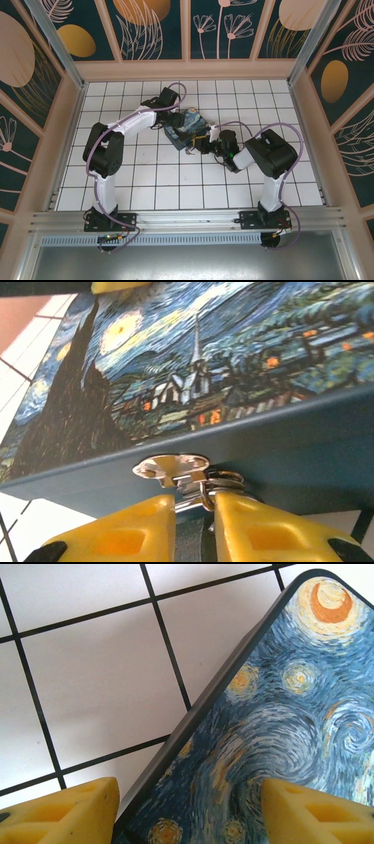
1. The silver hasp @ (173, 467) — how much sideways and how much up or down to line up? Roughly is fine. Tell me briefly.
Shift 1 centimeter left and 2 centimeters up.
